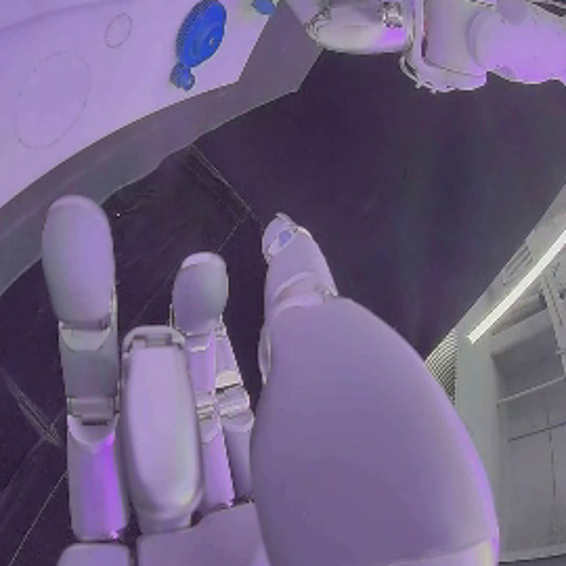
Please tell me the depth of point (537,294) as seen from the camera. Report lengths in cm. -> 218 cm
Find the depth of point (527,317). Report lengths in cm. -> 222 cm
Depth of point (170,63) from the viewer? Report lengths in cm. -> 24 cm
How far away does point (455,388) sit from the point where this was shot? Report lengths in cm. -> 168 cm
Please report the distance between the lens and point (351,172). Report lengths in cm. -> 99 cm
Point (443,250) to point (455,388), how far? Report lengths in cm. -> 106 cm
Estimate depth: point (443,250). Report lengths in cm. -> 108 cm
What is the depth value of point (374,216)? Report lengths in cm. -> 105 cm
